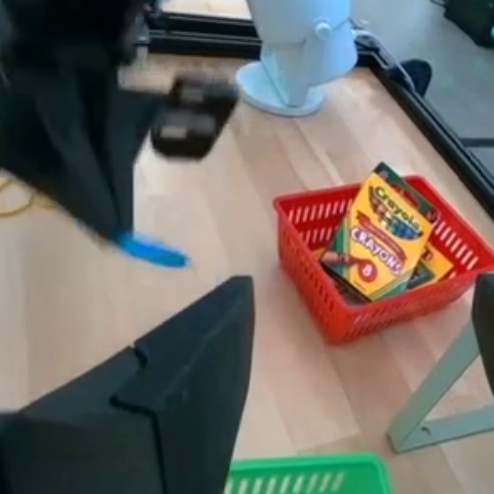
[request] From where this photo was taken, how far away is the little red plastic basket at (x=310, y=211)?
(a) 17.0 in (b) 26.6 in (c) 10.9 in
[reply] a
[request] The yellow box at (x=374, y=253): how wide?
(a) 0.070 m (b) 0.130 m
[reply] a
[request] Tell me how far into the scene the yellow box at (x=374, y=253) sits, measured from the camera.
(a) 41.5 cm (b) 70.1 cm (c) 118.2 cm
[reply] a
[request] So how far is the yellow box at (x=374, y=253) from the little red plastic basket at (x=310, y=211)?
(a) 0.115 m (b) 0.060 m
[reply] b
